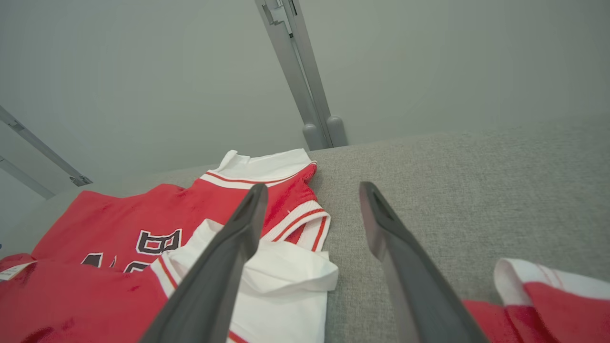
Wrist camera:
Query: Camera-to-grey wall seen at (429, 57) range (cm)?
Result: Close to 41.3 centimeters.
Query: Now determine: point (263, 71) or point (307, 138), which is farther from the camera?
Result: Point (307, 138), by depth.
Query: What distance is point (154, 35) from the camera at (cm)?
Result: The camera is 45.2 centimeters from point (154, 35).
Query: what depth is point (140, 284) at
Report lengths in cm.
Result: About 18.6 centimeters from the camera.
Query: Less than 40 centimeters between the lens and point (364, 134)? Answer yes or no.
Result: no
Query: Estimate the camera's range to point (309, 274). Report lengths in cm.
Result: It's 15.0 centimeters away.
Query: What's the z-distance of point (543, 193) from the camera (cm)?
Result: Roughly 15.6 centimeters.
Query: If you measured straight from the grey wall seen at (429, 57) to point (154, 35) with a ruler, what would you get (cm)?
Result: They're about 52.4 centimeters apart.
